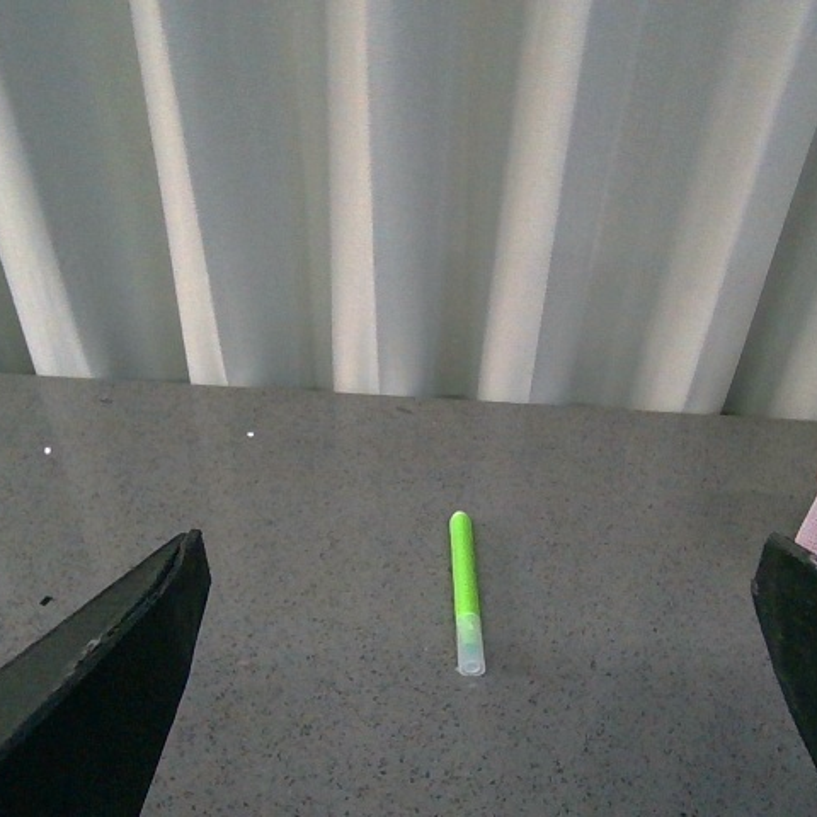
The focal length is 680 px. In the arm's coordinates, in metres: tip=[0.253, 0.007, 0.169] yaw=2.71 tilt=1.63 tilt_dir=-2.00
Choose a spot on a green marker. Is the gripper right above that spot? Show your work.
Green marker: at (468, 613)
Going straight down, the gripper lands: below the image
Gap right in the image ≈ 0.032 m
Gap up in the image ≈ 0.245 m
Image right, in the arm's axes = (cos(yaw), sin(yaw)) = (cos(2.71), sin(2.71)) = (-0.908, 0.418)
Image up, in the arm's axes = (-sin(yaw), cos(yaw)) = (-0.418, -0.908)
Move = gap right × image right + gap up × image up = 0.032 × (-0.908, 0.418) + 0.245 × (-0.418, -0.908) = (-0.131, -0.209) m
Goal = tip + move = (0.253, 0.007) + (-0.131, -0.209) = (0.122, -0.202) m
Length of the move = √((-0.131)² + (-0.209)²) = 0.247 m
Lined up (within 0.02 m)? 0.247 ≥ 0.02, so no
